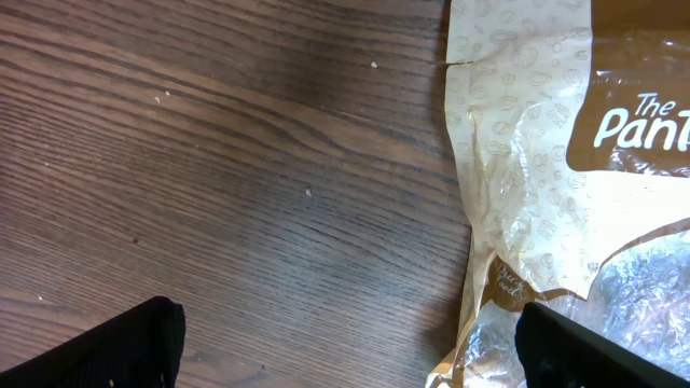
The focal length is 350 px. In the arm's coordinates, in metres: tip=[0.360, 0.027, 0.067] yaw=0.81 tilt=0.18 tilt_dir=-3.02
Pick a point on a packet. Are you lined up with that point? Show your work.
Packet: at (568, 102)
Where the gripper would land: (365, 213)
Error right in the picture ~ 0.068 m
Error up in the picture ~ 0.055 m
Picture right, in the arm's axes = (cos(yaw), sin(yaw)) = (cos(0.81), sin(0.81)) = (0.689, 0.724)
Picture up, in the arm's axes = (-sin(yaw), cos(yaw)) = (-0.724, 0.689)
Move = error right * picture right + error up * picture up = 0.068 * (0.689, 0.724) + 0.055 * (-0.724, 0.689) = (0.007, 0.087) m
Goal = tip + move = (0.360, 0.027) + (0.007, 0.087) = (0.367, 0.114) m
Distance to move = sqrt(0.007**2 + 0.087**2) = 0.087 m
Lined up (within 0.02 m)? 0.087 >= 0.02, so no
